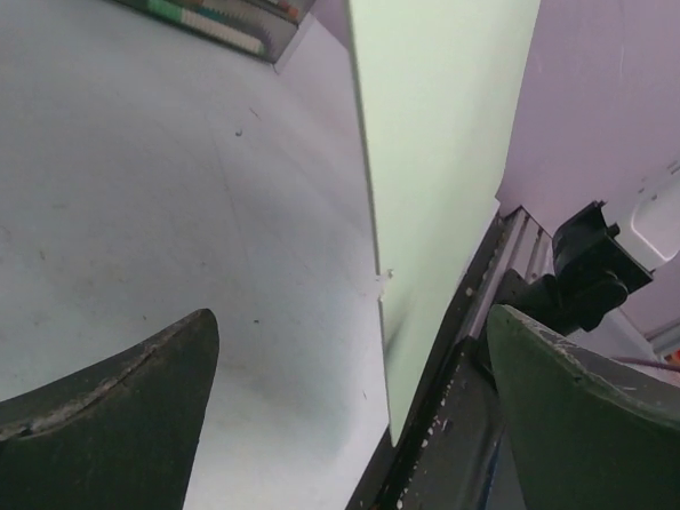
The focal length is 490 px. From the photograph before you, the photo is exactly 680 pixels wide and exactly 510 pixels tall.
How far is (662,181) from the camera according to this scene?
38.7 centimetres

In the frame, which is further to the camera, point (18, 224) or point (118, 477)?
point (18, 224)

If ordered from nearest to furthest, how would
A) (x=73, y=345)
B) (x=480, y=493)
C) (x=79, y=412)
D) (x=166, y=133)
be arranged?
(x=79, y=412), (x=73, y=345), (x=480, y=493), (x=166, y=133)

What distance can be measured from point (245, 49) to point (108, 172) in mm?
262

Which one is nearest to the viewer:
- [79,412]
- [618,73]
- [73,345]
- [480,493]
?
[79,412]

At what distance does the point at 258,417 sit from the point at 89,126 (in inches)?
9.08

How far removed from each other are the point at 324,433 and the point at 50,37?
353 mm

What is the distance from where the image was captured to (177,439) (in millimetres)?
115

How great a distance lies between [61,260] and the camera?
0.27m

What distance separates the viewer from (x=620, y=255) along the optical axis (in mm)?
404

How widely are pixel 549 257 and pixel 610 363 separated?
67.4cm

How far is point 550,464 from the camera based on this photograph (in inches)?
3.93

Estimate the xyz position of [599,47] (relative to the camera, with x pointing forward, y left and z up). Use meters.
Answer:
(0.646, -0.349, 0.279)

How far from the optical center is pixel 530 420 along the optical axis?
0.11 meters

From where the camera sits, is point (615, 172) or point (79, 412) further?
point (615, 172)

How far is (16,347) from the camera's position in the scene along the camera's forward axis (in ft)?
0.77

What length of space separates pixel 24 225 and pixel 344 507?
23.9 centimetres

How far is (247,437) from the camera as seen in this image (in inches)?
10.79

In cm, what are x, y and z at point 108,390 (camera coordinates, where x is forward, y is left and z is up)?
(8.5, 4.0, -2.3)

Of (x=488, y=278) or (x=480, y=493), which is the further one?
(x=488, y=278)

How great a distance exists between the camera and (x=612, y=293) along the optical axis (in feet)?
1.35

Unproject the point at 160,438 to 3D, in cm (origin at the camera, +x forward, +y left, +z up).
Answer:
(10.6, 3.8, -3.9)

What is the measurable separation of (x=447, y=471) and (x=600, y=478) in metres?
0.29
